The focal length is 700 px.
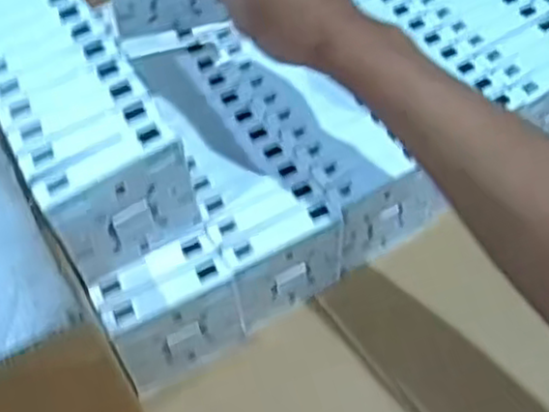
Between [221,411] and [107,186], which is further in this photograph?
[221,411]

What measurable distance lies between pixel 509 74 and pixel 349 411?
0.288m

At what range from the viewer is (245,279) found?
1.566 ft

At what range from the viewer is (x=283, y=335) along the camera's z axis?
20.46 inches

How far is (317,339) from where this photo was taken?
1.688 ft

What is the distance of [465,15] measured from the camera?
0.597 m

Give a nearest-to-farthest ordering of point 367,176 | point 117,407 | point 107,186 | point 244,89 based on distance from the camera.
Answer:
point 107,186 → point 117,407 → point 367,176 → point 244,89

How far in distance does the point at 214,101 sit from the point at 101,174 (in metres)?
0.169

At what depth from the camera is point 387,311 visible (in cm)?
52.2

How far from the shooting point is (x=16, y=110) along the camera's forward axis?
1.428 feet

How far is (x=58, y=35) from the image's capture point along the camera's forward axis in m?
0.471

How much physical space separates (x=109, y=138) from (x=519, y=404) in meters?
0.319

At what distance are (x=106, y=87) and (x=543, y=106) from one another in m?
0.338

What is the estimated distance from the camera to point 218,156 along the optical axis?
0.520m

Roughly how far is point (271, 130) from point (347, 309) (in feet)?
0.483

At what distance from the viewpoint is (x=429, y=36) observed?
585mm

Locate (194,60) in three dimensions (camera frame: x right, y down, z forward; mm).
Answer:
(-65, -118, 578)

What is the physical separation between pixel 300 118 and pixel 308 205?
0.284 feet

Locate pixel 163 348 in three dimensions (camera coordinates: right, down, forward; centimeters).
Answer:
(-7.5, 9.6, 47.5)

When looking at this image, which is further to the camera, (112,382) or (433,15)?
(433,15)

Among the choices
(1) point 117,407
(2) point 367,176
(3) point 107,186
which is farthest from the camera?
(2) point 367,176

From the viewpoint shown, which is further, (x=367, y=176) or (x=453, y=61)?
(x=453, y=61)

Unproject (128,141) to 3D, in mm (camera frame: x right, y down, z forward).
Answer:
(-85, -37, 413)
